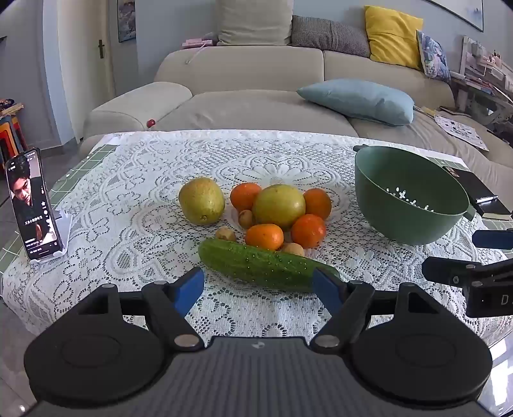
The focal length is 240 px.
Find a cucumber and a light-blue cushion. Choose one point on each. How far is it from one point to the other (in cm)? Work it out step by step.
Cucumber: pixel (273, 269), depth: about 23.2 cm
Light-blue cushion: pixel (358, 99), depth: about 73.2 cm
Difference in the image plane: about 58.2 cm
Depth difference = 73.2 - 23.2 = 50.0 cm
Straight-line distance = sqrt(difference in the image plane^2 + depth difference^2) = sqrt(58.2^2 + 50.0^2) = 76.7 cm
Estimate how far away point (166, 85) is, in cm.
106.8
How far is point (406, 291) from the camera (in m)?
0.08
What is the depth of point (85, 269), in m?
0.26
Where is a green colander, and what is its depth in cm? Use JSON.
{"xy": [382, 168], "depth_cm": 37.9}
